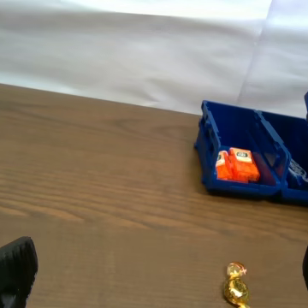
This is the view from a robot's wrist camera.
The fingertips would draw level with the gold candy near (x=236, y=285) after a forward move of 11.8 cm.
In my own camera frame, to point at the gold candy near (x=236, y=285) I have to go down.
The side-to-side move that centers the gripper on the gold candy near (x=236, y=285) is 6.3 cm right.
